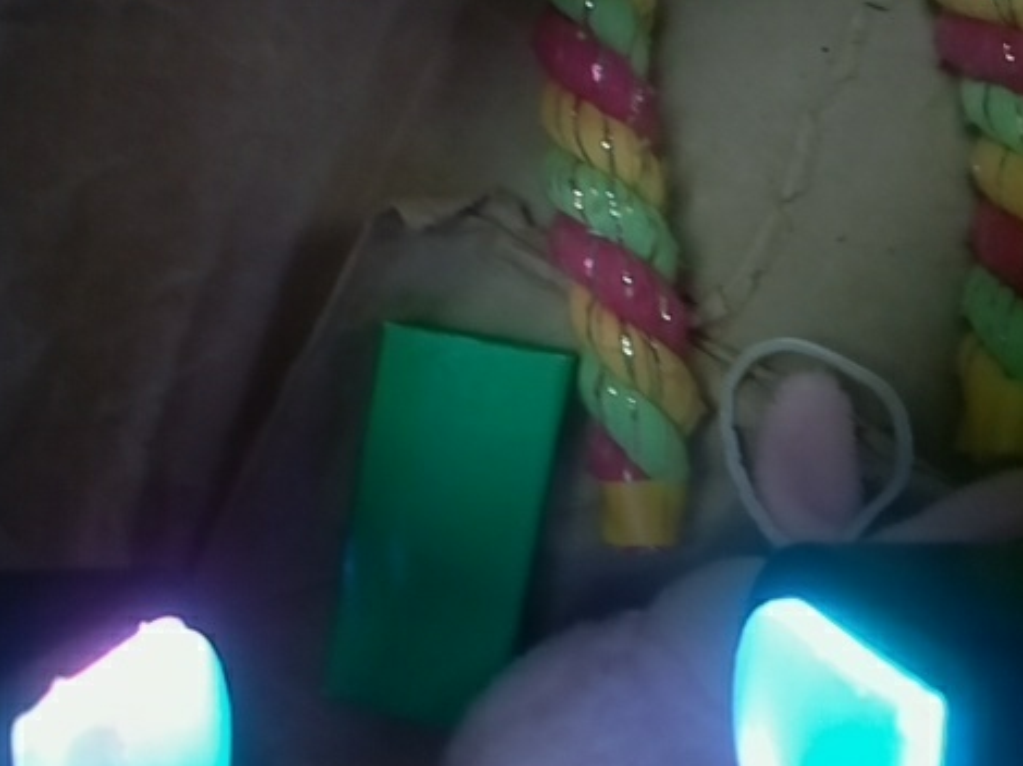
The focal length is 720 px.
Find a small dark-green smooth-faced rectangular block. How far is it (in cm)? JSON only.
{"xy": [460, 442], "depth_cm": 13.5}
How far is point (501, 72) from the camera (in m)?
0.151
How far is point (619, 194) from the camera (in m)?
0.129
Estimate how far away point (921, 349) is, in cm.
13.4
